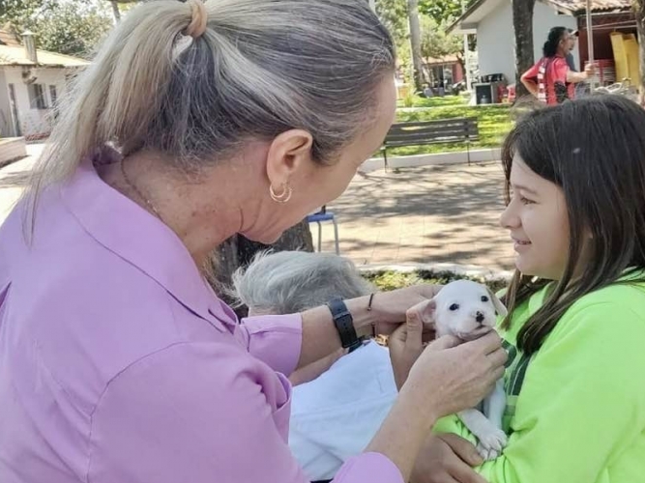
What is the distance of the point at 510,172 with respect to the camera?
208 cm

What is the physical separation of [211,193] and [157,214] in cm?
10

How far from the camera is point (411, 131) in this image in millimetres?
14031

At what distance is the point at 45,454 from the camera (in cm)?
122

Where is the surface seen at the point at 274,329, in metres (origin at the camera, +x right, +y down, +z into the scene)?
(-0.13, 0.24, 2.22)

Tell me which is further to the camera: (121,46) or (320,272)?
(320,272)

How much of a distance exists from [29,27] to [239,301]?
197 ft

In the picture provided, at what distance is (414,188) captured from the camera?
475 inches

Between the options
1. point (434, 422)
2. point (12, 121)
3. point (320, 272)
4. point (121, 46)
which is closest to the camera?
point (121, 46)

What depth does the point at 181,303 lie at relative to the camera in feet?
4.19

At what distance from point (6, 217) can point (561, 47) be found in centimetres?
1030

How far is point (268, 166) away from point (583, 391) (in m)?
0.78

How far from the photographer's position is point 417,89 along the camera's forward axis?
50068mm

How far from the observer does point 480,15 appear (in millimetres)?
33081

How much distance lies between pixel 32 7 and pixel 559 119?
2063 inches

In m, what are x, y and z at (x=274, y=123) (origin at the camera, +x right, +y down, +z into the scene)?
(-0.08, -0.19, 1.35)

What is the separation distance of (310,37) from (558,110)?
85 centimetres

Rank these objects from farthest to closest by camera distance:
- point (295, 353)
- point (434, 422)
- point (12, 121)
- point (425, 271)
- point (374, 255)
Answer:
point (12, 121)
point (374, 255)
point (425, 271)
point (295, 353)
point (434, 422)

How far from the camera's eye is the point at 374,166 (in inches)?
571

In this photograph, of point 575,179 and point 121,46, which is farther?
point 575,179

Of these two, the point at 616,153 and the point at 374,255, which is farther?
the point at 374,255

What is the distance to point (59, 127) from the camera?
57.1 inches

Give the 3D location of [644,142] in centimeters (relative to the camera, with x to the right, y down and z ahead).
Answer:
(74, -23, 188)
